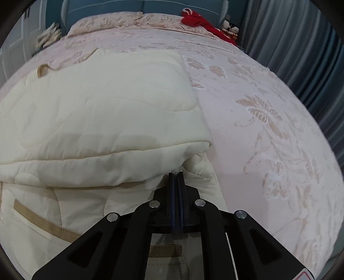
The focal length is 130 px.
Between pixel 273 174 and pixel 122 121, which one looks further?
pixel 273 174

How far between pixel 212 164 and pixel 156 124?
0.246 feet

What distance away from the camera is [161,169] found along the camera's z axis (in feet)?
0.297

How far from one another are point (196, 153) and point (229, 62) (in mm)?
509

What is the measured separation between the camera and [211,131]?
16.1 centimetres

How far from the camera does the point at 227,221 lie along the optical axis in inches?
2.51

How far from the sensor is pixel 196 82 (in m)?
0.233

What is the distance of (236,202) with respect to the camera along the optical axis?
11.1 cm

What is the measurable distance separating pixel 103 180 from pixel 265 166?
0.182m

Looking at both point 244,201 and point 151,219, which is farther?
point 244,201

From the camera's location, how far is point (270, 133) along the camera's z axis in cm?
19.0

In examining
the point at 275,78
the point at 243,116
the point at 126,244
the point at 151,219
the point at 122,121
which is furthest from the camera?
the point at 275,78

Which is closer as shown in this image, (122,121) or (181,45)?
(122,121)

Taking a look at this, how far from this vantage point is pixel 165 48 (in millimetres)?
358

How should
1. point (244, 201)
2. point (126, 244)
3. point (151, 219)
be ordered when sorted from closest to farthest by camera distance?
point (126, 244), point (151, 219), point (244, 201)

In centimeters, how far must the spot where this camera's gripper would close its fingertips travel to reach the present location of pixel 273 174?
13.4

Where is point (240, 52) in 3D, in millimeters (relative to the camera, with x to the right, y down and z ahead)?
(530, -727, 764)

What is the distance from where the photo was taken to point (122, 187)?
10.2cm

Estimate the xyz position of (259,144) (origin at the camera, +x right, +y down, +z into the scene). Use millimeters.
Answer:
(126, -1, 166)

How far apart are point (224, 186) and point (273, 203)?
0.075m

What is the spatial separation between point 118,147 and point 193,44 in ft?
2.152

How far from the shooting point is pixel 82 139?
0.075 meters

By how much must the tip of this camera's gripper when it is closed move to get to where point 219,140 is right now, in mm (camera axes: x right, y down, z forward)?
(54, -42, 26)

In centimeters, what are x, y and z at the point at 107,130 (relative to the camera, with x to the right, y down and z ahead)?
(-4.3, -1.0, 8.0)

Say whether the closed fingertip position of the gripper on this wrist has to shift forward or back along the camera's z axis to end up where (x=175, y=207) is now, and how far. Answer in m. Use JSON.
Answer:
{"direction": "back", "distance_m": 0.051}

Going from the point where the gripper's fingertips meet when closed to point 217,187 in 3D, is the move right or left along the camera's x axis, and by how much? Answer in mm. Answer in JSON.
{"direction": "right", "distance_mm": 39}
